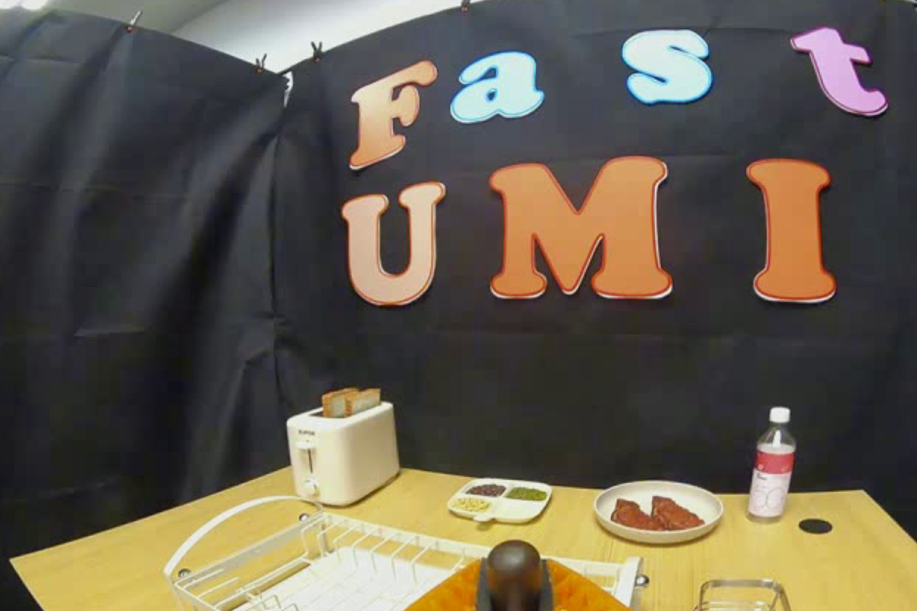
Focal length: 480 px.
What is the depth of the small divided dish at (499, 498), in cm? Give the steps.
Physical size ~ 15.7 cm
Edges: (448, 501), (549, 501)
Size in pixels = 549 - 448 = 101 px
Depth = focal length * physical size / size in pixels = 480 * 15.7 / 101 = 74.6 cm
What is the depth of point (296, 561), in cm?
48.3
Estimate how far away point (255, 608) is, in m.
0.38
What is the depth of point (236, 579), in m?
0.43
